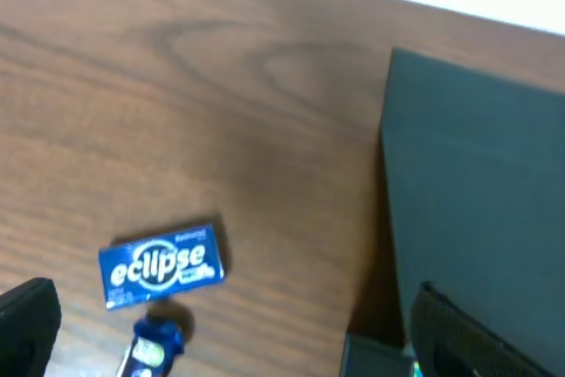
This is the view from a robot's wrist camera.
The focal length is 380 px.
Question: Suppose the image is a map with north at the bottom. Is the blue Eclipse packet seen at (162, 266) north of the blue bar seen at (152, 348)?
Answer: no

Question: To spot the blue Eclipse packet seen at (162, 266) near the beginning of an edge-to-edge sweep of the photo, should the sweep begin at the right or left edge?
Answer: left

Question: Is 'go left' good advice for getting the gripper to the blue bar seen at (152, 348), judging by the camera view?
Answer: yes

